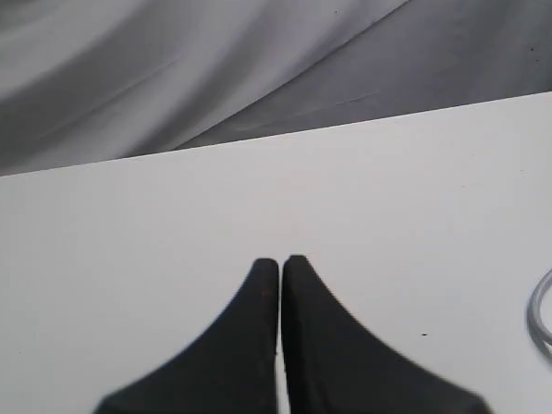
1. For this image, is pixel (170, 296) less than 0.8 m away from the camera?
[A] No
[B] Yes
B
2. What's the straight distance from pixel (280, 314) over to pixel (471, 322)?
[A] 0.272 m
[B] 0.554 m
A
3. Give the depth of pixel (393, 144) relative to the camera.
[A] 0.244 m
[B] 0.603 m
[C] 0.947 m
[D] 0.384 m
B
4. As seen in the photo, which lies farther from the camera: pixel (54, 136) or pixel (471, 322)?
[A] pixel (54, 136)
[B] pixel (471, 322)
A
